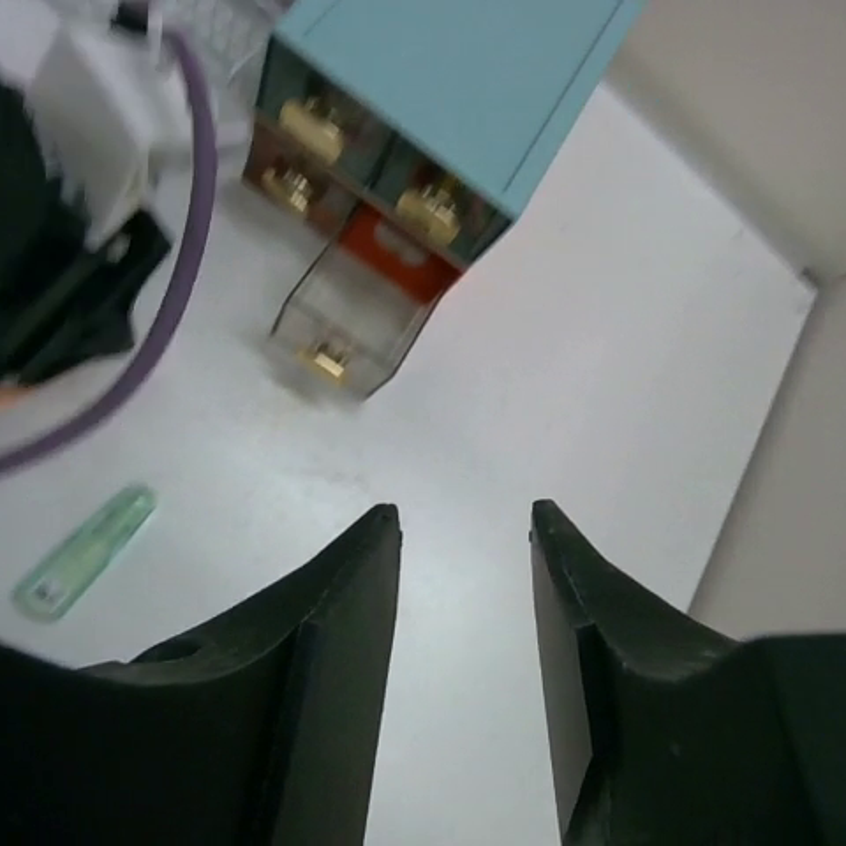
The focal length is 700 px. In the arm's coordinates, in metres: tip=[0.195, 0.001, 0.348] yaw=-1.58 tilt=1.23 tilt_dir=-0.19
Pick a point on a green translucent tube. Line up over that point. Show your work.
Green translucent tube: pixel (66, 573)
Going straight down, the gripper lands at: (238, 606)
Gap right in the image ≈ -0.094 m
Gap up in the image ≈ 0.015 m
Image right, in the arm's axes = (cos(yaw), sin(yaw)) = (cos(-1.58), sin(-1.58)) = (-0.009, -1.000)
Image up, in the arm's axes = (-sin(yaw), cos(yaw)) = (1.000, -0.009)
Move = gap right × image right + gap up × image up = -0.094 × (-0.009, -1.000) + 0.015 × (1.000, -0.009) = (0.016, 0.094) m
Goal = tip + move = (0.195, 0.001) + (0.016, 0.094) = (0.211, 0.095) m
Length of the move = √(0.016² + 0.094²) = 0.095 m
Lined up before moving (within 0.02 m)? 0.095 ≥ 0.02, so no
